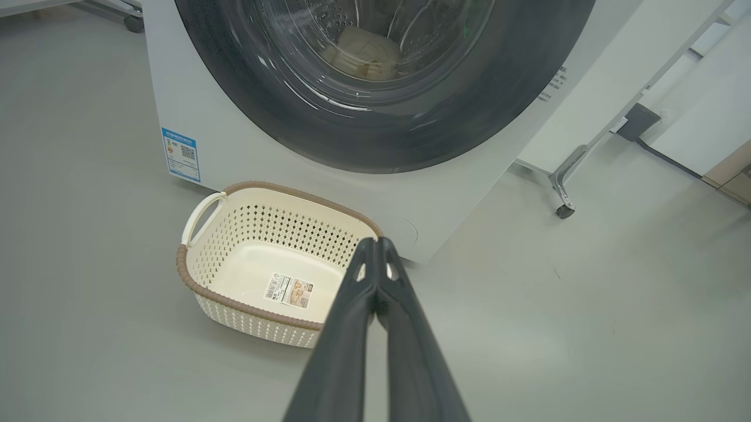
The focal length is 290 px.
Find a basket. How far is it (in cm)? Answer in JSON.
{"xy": [264, 258], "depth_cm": 55.5}
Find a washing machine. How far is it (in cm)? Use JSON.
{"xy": [371, 103], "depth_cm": 42.2}
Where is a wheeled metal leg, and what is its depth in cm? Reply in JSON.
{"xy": [564, 211], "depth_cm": 109.7}
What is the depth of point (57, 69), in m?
0.739
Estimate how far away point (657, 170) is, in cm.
229.4
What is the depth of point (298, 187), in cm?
55.5
